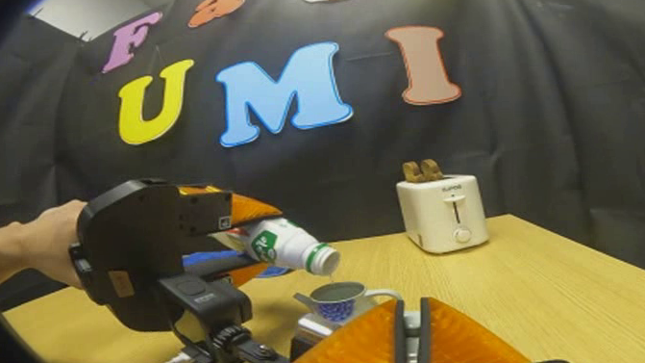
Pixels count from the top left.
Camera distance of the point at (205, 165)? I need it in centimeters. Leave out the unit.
89
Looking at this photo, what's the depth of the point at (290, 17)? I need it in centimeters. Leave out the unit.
83
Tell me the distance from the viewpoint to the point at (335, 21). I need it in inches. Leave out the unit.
31
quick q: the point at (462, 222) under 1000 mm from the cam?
yep
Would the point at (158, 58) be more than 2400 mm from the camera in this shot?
nope
